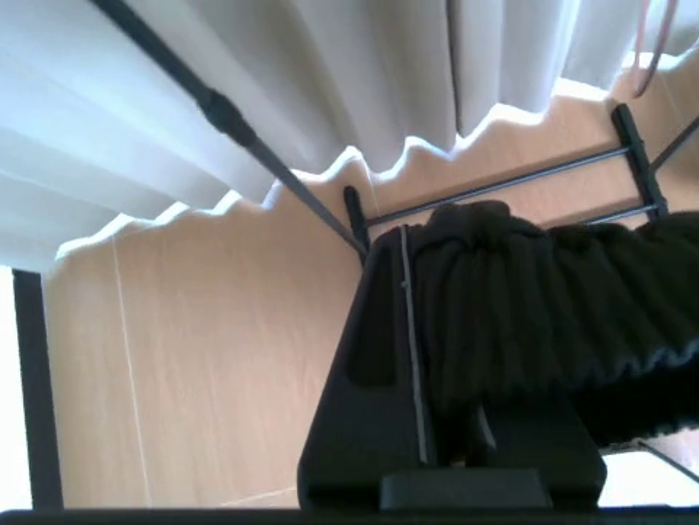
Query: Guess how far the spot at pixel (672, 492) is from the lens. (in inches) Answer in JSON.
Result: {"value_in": 33.1}
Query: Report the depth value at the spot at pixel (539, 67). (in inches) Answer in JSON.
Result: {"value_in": 41.0}
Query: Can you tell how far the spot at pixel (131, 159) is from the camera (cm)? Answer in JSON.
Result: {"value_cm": 113.4}
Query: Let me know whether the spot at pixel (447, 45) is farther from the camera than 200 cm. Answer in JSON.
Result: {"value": false}
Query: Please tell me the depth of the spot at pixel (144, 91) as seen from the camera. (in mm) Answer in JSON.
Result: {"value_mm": 870}
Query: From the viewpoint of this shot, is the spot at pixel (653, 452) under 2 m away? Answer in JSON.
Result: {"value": true}
